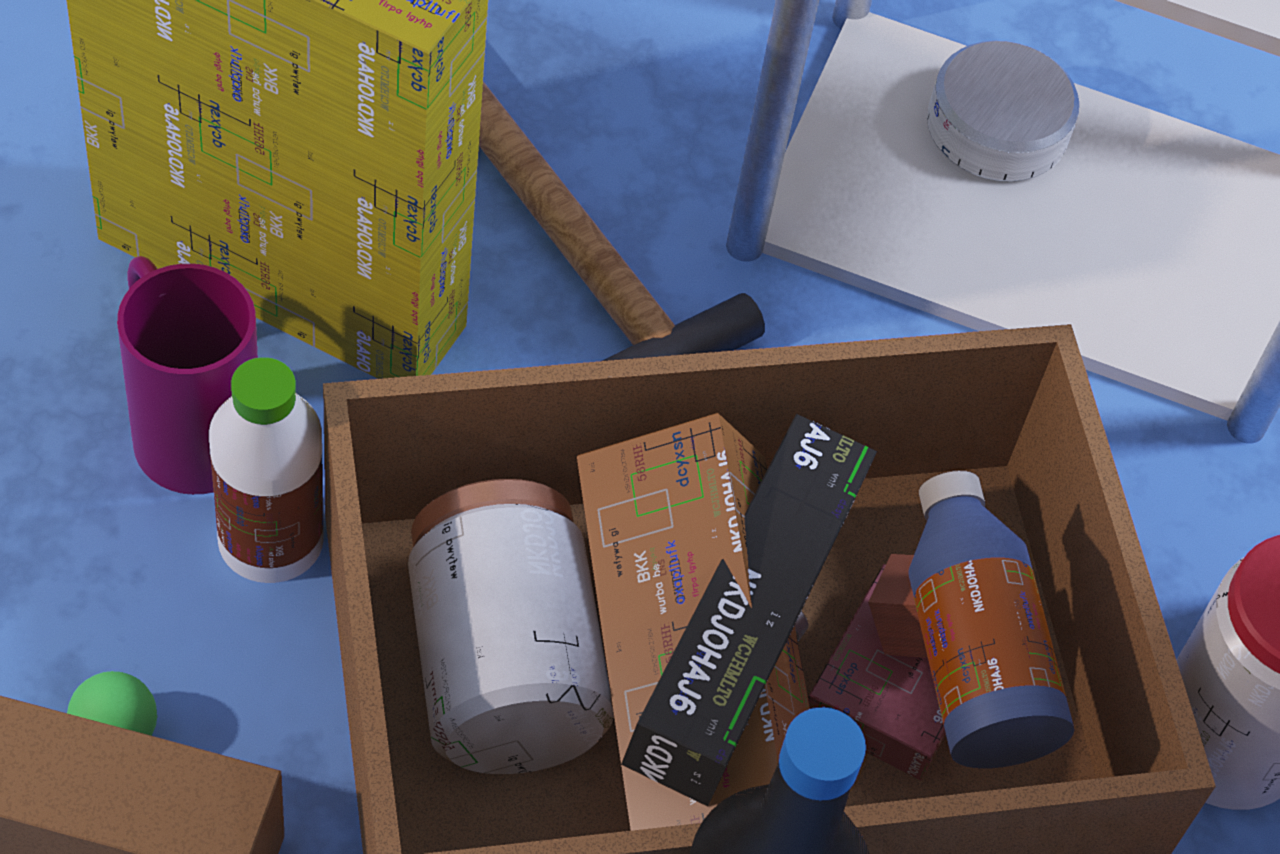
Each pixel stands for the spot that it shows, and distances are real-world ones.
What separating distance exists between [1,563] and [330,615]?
0.556 feet

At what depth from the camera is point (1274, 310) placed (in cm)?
144.4

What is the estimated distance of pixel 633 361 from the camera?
1248mm

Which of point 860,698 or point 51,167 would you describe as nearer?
point 860,698

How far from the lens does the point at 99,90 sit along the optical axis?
50.83 inches

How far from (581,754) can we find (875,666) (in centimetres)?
15.4

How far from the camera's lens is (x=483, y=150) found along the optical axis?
4.773ft

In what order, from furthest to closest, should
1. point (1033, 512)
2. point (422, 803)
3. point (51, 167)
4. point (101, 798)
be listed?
point (51, 167) → point (1033, 512) → point (422, 803) → point (101, 798)

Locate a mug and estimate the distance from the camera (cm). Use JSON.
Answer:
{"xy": [181, 336], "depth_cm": 131.1}

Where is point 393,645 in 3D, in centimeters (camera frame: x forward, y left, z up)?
(128.0, 12.5, -11.1)

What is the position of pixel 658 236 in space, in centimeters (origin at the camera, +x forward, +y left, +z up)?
(144.5, -1.1, 10.9)

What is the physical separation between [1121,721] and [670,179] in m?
0.431

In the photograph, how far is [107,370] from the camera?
1358 millimetres

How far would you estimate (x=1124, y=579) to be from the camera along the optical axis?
1.213 metres

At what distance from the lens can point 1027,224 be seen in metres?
1.462

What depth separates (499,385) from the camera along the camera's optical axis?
1.232 meters

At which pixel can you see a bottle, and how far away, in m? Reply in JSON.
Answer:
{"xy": [985, 631], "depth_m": 1.163}

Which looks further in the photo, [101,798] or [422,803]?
[422,803]

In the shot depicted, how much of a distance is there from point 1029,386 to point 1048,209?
0.635ft
